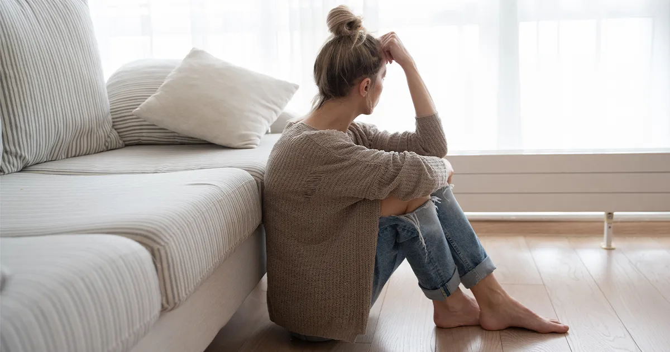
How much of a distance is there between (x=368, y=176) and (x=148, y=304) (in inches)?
22.6

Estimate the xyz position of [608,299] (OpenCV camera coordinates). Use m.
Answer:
(0.81, 0.36, 1.74)

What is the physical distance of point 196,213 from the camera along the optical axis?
1.10 meters

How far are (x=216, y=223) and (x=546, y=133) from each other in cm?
181

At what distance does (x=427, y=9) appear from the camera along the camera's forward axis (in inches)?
100

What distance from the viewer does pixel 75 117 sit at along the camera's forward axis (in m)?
1.72

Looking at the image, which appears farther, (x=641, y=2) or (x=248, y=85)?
(x=641, y=2)

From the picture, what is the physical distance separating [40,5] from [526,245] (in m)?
1.87

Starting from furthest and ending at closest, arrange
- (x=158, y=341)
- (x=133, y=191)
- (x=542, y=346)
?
1. (x=542, y=346)
2. (x=133, y=191)
3. (x=158, y=341)

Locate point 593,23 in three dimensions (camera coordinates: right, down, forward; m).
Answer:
(1.07, -0.63, 2.45)

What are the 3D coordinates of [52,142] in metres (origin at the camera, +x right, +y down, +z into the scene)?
(-0.79, -0.09, 1.64)

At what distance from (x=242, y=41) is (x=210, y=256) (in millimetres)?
1730

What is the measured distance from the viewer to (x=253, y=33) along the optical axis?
2.67 m

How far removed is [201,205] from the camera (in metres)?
1.14

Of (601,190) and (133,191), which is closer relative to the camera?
(133,191)

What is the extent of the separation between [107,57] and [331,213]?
6.15 feet

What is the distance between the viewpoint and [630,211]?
2309 mm

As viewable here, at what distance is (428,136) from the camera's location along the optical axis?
5.12 feet

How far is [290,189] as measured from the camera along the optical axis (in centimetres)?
137

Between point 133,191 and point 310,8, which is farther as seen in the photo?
point 310,8

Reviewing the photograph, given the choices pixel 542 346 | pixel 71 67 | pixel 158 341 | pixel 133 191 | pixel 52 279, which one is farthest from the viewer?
pixel 71 67

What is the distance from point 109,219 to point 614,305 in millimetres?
1404

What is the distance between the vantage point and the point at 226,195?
1.27 metres
